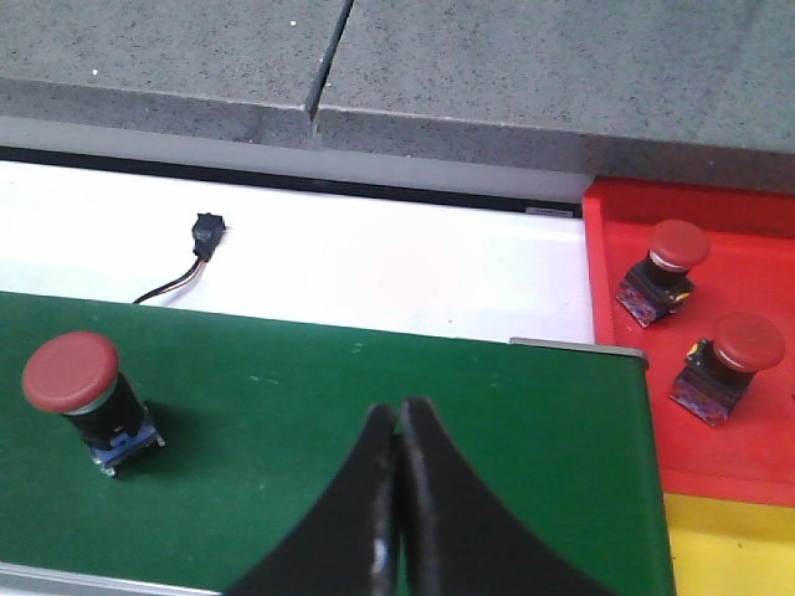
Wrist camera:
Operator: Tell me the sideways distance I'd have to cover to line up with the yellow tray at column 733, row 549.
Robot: Right by 7.5in.
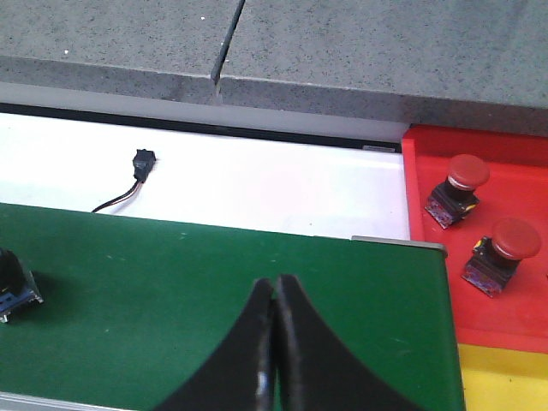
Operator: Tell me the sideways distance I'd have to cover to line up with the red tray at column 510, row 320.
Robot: Right by 8.3in.
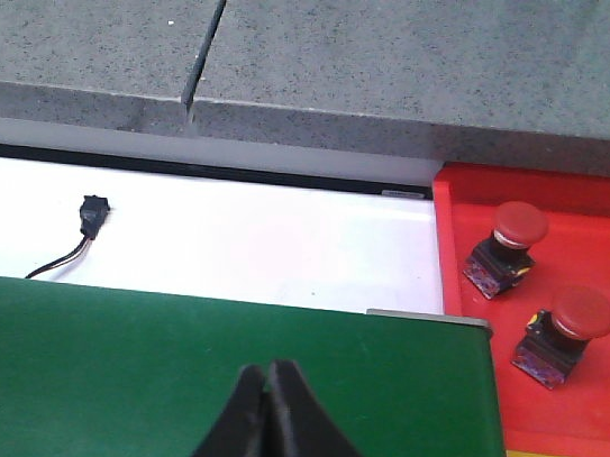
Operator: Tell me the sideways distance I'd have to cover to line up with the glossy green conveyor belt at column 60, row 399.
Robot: Left by 4.7in.
